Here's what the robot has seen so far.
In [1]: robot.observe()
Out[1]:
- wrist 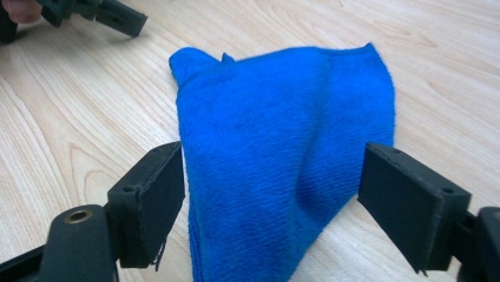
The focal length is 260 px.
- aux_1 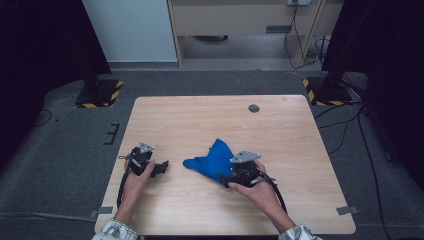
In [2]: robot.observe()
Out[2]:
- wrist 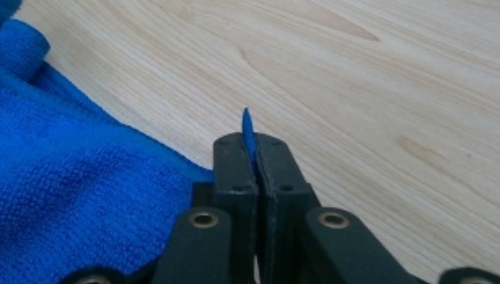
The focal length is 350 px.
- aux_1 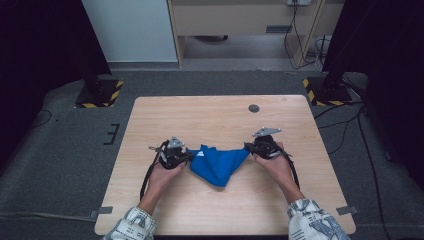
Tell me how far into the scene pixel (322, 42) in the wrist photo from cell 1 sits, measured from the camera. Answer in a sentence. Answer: The estimated depth of pixel (322, 42) in the wrist photo from cell 1 from the camera is 23.9 centimeters.
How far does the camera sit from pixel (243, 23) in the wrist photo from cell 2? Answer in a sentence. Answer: Pixel (243, 23) in the wrist photo from cell 2 has a depth from the camera of 20.6 centimeters.
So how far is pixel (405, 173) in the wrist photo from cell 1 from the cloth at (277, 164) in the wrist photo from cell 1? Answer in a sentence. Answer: The vector from pixel (405, 173) in the wrist photo from cell 1 to the cloth at (277, 164) in the wrist photo from cell 1 has a length of 8.0 centimeters.
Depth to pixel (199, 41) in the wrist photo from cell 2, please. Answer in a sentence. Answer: From the lens, pixel (199, 41) in the wrist photo from cell 2 is about 19.9 centimeters away.
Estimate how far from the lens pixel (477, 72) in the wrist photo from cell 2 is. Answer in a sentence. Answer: The distance between the lens and pixel (477, 72) in the wrist photo from cell 2 is 18.9 centimeters.
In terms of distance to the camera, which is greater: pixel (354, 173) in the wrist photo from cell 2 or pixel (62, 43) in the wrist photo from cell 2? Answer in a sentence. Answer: Checking pixel (354, 173) in the wrist photo from cell 2 against pixel (62, 43) in the wrist photo from cell 2, the farther from the camera turns out to be pixel (62, 43) in the wrist photo from cell 2.
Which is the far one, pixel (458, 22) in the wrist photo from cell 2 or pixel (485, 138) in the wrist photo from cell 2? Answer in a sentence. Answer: Measured from the camera, the farther of pixel (458, 22) in the wrist photo from cell 2 and pixel (485, 138) in the wrist photo from cell 2 is pixel (458, 22) in the wrist photo from cell 2.
